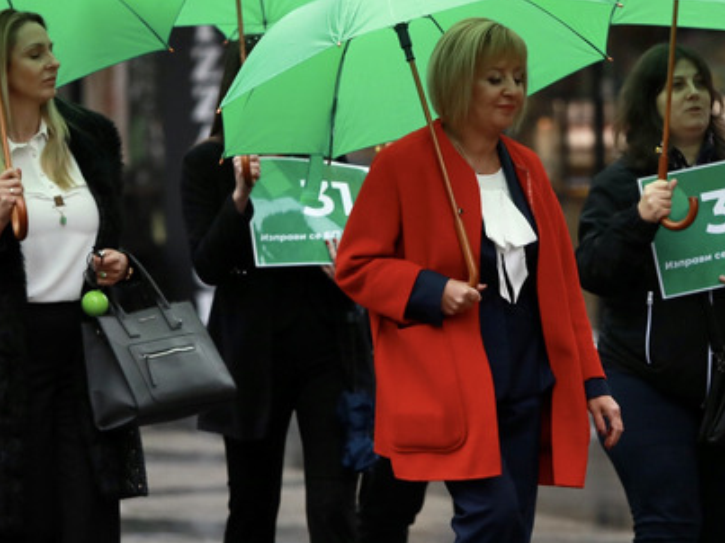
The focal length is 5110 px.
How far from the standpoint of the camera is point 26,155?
13.8 metres

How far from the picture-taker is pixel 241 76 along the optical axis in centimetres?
1355

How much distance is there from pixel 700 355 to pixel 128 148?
96.4ft

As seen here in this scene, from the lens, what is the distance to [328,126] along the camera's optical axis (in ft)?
46.5

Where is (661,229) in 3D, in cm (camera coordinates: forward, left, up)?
(1445, -85, 12)

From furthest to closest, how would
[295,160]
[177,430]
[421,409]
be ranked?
1. [177,430]
2. [295,160]
3. [421,409]

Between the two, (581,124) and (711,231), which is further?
(581,124)

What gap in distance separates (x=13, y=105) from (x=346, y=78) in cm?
101

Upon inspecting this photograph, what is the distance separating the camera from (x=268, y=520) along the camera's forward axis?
589 inches

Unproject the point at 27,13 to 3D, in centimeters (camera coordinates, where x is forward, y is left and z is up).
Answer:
(1376, 90, 69)

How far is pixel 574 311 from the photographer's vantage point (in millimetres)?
13547

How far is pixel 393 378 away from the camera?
13141 millimetres

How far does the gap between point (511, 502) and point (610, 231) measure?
1.49 meters

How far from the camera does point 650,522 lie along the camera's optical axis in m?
14.3

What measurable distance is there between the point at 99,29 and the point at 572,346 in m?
2.30

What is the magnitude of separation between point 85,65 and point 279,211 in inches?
28.5

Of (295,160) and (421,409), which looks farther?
(295,160)

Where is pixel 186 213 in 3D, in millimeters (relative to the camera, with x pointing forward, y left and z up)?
(15183, 524, 174)

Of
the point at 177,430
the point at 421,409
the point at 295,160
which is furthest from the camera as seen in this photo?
the point at 177,430

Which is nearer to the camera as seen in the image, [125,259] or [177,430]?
[125,259]

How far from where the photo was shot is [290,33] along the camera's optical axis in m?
13.4

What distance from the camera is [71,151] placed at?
14.0m

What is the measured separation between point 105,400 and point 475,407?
3.57 feet
